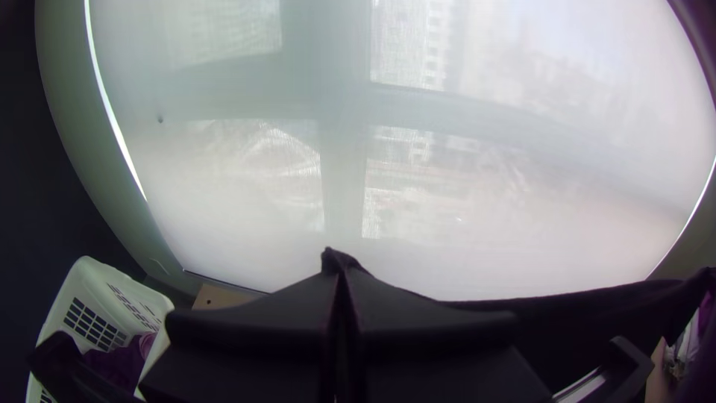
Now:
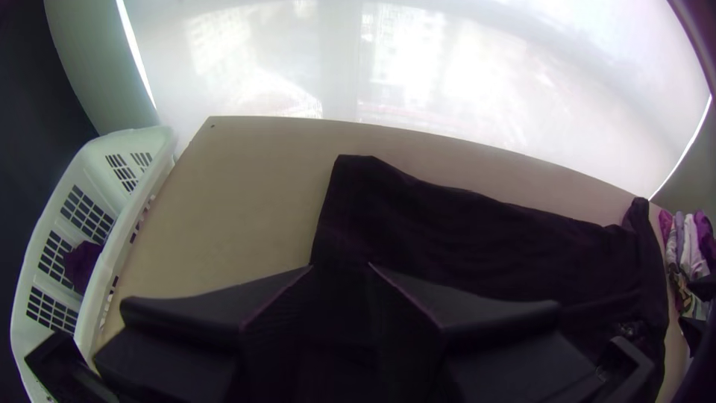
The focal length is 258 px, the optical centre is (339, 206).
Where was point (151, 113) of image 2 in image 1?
[148, 215]
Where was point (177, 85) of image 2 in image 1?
[171, 198]
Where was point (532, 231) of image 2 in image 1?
out of view
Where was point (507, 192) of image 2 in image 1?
hidden
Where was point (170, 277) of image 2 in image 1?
out of view
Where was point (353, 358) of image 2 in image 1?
out of view
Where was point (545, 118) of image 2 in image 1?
[559, 234]
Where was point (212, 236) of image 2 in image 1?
out of view
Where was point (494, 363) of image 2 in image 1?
on the gripper
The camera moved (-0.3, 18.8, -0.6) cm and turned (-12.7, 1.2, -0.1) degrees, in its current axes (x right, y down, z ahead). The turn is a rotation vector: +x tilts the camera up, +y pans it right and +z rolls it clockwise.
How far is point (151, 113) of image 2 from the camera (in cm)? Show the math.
Same point in image 1: (148, 215)
Lens distortion: too large to triangulate
Depth by eye: about 63.9 cm
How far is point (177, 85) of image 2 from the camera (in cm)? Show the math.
Same point in image 1: (171, 198)
Lens distortion: too large to triangulate
Depth by eye: about 54.8 cm
